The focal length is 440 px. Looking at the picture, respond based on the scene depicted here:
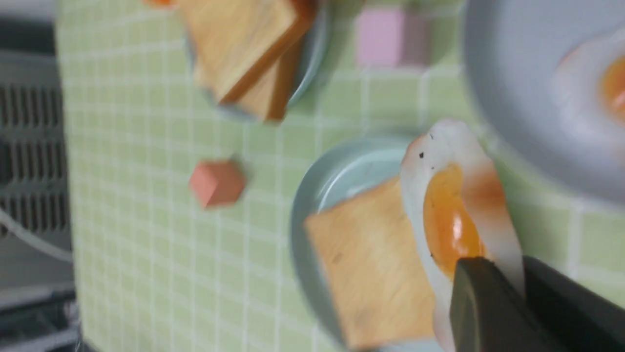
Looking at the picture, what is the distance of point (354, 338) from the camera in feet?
1.101

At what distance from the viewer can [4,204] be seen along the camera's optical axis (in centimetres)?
84.0

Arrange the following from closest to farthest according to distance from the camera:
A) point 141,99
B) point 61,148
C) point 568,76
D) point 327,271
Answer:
point 568,76, point 327,271, point 141,99, point 61,148

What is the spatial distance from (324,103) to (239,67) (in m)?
0.072

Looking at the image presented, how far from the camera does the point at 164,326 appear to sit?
1.880 feet

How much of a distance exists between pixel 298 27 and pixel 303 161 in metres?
0.115

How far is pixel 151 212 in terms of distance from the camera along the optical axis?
1.855ft

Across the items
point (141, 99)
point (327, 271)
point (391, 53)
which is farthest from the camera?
point (141, 99)

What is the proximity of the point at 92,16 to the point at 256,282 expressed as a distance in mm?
458

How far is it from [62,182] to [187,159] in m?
0.560

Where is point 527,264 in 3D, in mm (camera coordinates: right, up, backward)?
(45, -18, -98)

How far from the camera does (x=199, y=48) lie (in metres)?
0.370

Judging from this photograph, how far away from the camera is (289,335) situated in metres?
0.415

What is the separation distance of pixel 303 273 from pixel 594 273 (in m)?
0.211

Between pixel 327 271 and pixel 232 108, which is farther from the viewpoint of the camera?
pixel 232 108

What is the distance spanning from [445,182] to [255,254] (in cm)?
33.3

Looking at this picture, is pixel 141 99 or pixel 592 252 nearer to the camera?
pixel 592 252

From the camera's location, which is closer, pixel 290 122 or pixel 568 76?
pixel 568 76

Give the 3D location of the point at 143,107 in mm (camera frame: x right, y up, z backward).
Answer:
(-222, 95, -553)

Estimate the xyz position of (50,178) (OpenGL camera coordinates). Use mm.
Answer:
(-545, 12, -895)

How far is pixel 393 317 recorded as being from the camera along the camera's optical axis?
30.9cm

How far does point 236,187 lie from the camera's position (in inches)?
17.05

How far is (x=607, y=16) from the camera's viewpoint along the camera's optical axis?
0.734ft
